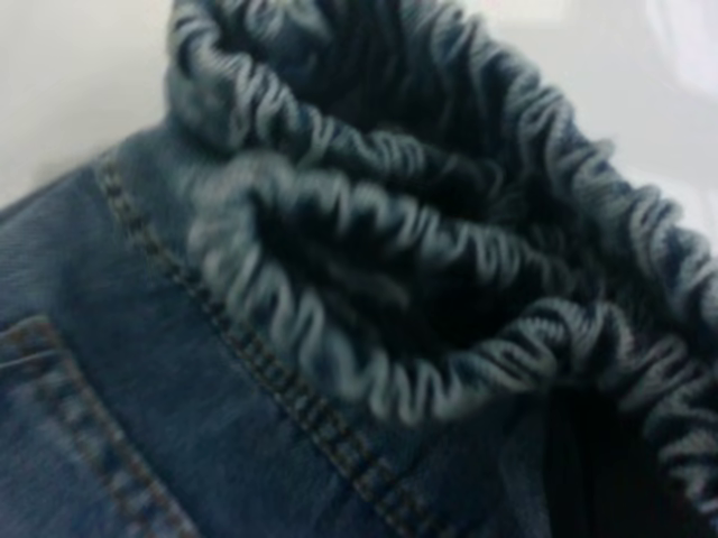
### Please tell me whether the point at (568, 432) or the point at (57, 123) is farther from the camera.
The point at (57, 123), it's more distant.

### Camera-to-point at (699, 191) range? Roughly is fine.
Approximately 13 inches.

### What's the camera's distance to the point at (108, 70)? Roughly is fine.
The camera is 8 inches from the point at (108, 70).

### i need the depth for the point at (624, 406)
Roughly is fine.
Maybe 4 inches.

### Estimate the distance from the camera to the point at (655, 172). Roughly is fine.
Estimated at 12 inches.

### Work out how far the point at (660, 149) is from the camera's viewpoint. Roughly is fine.
It's about 12 inches away.

